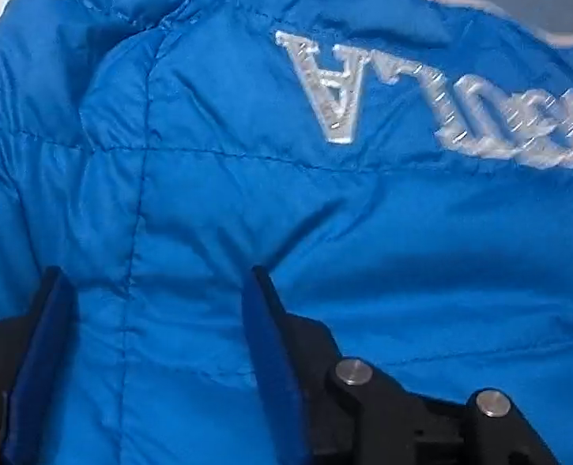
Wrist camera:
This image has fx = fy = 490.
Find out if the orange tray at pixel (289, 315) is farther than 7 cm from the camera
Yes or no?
I can't answer that: there isn't an orange tray in the photo.

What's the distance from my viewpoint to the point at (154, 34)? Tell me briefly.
Roughly 16.0 cm.

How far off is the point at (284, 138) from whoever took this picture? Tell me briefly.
Approximately 15.2 cm.

